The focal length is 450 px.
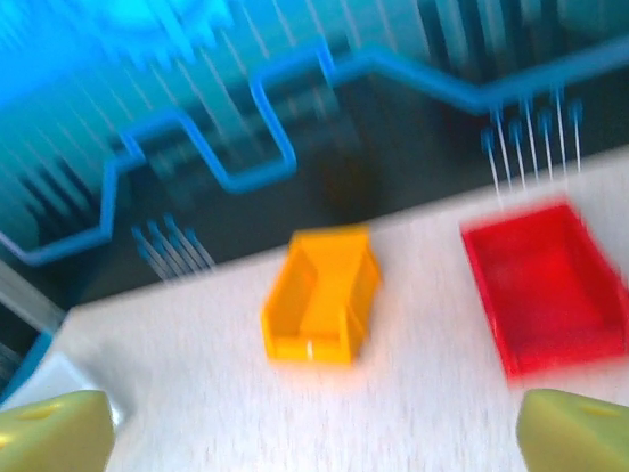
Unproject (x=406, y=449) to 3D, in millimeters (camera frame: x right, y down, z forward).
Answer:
(93, 216, 445)

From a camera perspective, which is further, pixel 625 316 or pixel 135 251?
pixel 135 251

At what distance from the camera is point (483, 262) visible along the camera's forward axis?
1.827 feet

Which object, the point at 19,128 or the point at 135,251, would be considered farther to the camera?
the point at 135,251

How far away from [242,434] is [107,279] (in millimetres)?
496

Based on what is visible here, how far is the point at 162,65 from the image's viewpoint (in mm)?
596

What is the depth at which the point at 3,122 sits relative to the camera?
673 mm

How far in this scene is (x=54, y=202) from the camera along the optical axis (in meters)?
0.764

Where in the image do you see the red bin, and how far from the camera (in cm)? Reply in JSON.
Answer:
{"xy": [550, 289], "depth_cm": 50.9}

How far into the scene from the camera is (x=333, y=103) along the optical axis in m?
0.609

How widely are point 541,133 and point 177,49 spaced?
0.500 metres

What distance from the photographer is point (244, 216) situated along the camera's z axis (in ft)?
2.447

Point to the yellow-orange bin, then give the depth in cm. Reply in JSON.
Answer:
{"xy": [323, 293], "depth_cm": 65.1}

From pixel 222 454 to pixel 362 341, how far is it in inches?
8.60

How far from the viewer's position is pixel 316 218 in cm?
73.4

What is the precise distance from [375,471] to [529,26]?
1.725 feet

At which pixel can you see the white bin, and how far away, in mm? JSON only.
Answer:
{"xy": [49, 384], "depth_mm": 692}

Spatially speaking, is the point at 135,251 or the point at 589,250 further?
the point at 135,251

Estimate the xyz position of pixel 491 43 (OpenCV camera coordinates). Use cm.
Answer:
(21.4, -23.2, 54.4)

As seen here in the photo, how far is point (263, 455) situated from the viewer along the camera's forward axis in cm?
50.4
